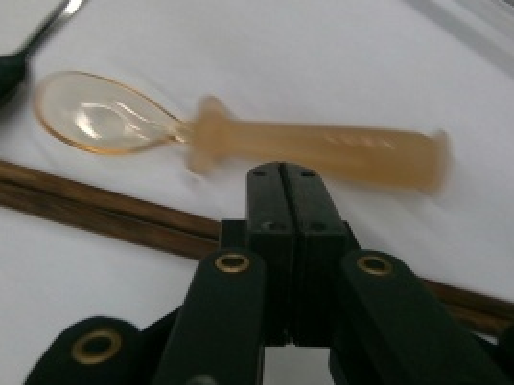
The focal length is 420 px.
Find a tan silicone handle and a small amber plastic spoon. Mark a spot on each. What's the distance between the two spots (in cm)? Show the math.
Tan silicone handle: pixel (394, 159), depth ~ 12.4 cm
Small amber plastic spoon: pixel (94, 112), depth ~ 14.6 cm
Offset across the image ~ 9.8 cm
Depth offset = 14.6 - 12.4 = 2.2 cm
Distance = sqrt(offset across the image**2 + depth offset**2) = sqrt(9.8**2 + 2.2**2) = 10.0 cm
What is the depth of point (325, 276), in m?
0.074
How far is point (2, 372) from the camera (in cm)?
11.4
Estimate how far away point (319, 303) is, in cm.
7.5
